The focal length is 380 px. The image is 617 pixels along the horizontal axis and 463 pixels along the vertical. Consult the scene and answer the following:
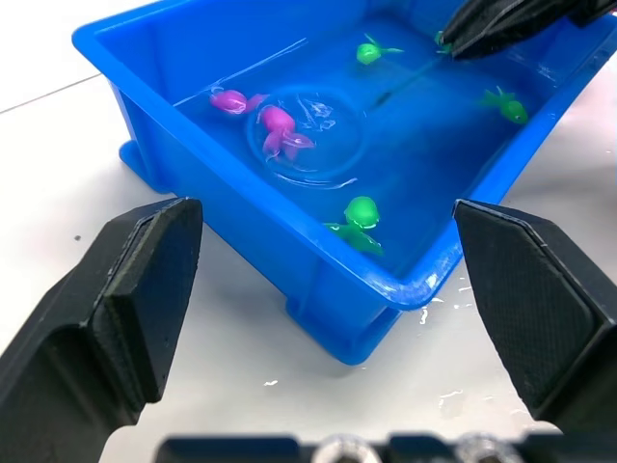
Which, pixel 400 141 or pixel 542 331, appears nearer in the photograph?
pixel 542 331

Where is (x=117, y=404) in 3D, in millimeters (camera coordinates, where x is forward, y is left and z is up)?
(64, 33, -30)

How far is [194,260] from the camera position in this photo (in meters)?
0.093

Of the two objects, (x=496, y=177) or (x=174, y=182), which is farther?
(x=174, y=182)

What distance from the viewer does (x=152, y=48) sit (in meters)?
0.188

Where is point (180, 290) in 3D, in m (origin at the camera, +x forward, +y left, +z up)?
(0.081, 0.027, -0.013)

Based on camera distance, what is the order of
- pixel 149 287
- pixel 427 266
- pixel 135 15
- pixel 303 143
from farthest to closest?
pixel 303 143 → pixel 135 15 → pixel 427 266 → pixel 149 287

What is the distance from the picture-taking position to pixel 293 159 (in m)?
0.227

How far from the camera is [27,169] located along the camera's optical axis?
8.75 inches

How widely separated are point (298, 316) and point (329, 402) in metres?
0.041

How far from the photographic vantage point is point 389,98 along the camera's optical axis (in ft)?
0.887

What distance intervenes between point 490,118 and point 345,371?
208mm

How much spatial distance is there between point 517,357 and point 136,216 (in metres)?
0.080

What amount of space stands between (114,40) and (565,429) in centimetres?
20.7

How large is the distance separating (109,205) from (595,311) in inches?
8.76

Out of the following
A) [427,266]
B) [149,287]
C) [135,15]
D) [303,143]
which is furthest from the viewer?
[303,143]

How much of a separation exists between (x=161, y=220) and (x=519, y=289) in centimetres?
7.0

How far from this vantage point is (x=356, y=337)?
167 mm

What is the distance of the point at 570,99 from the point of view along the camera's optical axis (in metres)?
0.186

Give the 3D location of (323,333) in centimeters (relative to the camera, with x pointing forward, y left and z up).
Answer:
(17.7, -0.7, -4.9)

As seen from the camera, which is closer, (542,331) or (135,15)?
(542,331)

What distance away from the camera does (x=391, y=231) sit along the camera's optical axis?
0.211m

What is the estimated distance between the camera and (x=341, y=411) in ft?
0.564
